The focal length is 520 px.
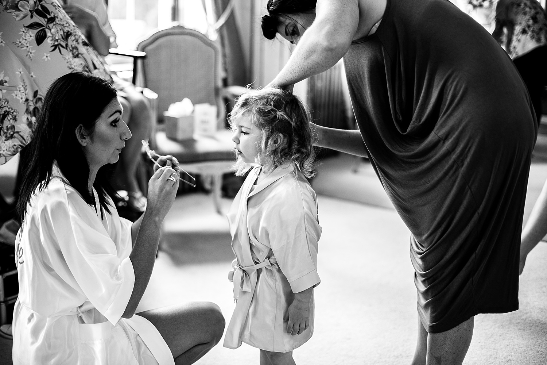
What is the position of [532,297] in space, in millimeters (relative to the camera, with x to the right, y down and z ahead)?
(1205, 534, 2441)

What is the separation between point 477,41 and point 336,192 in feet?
9.47

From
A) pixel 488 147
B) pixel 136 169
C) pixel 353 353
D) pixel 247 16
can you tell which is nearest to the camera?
pixel 488 147

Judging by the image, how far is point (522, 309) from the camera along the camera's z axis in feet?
7.64

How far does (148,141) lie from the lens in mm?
3053

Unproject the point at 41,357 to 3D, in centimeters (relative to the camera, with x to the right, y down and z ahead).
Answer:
(-52, 39, 117)

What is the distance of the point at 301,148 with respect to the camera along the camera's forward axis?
1.42m

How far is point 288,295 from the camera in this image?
1433mm

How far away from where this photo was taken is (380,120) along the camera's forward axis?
138 cm

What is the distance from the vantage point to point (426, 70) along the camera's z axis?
4.06ft

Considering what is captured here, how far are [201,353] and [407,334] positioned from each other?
96cm

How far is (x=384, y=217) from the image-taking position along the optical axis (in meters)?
3.59

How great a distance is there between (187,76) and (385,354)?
227 cm

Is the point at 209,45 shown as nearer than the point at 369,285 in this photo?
No

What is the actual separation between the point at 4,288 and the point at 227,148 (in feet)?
5.12

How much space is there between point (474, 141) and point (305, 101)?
2.97 metres

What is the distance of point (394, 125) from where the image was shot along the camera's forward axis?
1.38 m

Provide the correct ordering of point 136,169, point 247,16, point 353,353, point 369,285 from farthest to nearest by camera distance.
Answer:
point 247,16
point 136,169
point 369,285
point 353,353

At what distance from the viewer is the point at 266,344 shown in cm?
141

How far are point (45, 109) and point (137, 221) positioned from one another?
49 centimetres

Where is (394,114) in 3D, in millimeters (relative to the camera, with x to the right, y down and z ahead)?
(309, -174, 1339)

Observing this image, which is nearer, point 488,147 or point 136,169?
point 488,147

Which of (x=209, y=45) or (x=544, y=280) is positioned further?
(x=209, y=45)
